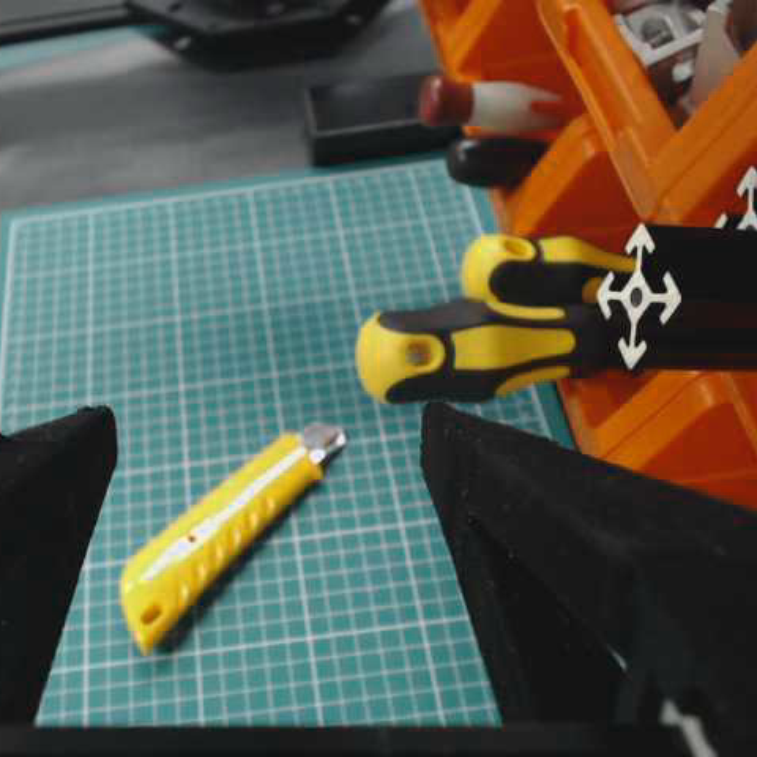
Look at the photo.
To grasp the cutter, the gripper must open about 3 cm.
